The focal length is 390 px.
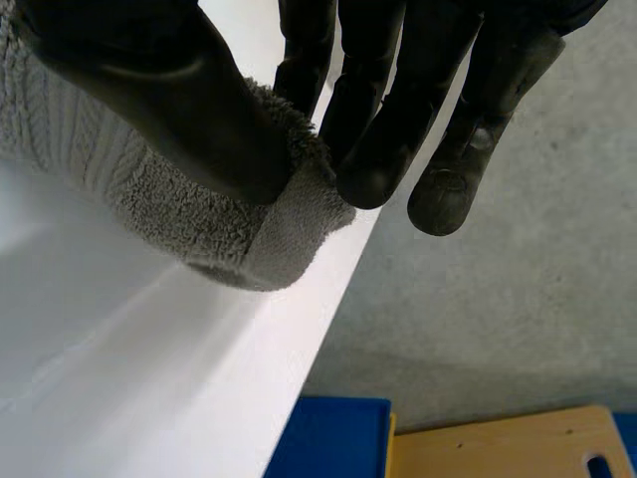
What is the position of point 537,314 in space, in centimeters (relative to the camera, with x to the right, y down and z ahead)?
(39.7, 14.0, 69.2)

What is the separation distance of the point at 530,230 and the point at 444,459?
504 millimetres

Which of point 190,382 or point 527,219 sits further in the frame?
point 527,219

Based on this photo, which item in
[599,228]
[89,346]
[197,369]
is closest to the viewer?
[89,346]

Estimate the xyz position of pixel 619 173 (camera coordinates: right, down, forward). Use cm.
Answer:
(43.7, -8.9, 55.7)

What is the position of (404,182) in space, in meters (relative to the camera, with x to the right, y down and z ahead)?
(0.151, -0.089, 0.661)

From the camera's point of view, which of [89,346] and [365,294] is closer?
[89,346]

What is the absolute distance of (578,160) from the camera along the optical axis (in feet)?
1.859

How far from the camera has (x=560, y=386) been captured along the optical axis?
74.3cm

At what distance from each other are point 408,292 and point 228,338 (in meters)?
0.547

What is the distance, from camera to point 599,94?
0.523 m

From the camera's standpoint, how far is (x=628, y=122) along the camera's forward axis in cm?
52.7

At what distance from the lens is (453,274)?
71.0cm

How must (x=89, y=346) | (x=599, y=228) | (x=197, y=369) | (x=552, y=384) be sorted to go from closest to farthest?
(x=89, y=346) < (x=197, y=369) < (x=599, y=228) < (x=552, y=384)

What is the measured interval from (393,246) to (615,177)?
0.348 metres

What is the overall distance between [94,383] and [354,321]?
675 millimetres

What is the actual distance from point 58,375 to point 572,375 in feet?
2.742

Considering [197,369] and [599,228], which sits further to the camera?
[599,228]

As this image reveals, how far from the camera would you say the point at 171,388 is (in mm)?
221

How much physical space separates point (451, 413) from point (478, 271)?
1.206 feet

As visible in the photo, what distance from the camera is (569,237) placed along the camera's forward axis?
0.618 meters

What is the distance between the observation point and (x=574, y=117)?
54.4 centimetres

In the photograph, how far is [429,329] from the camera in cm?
77.7
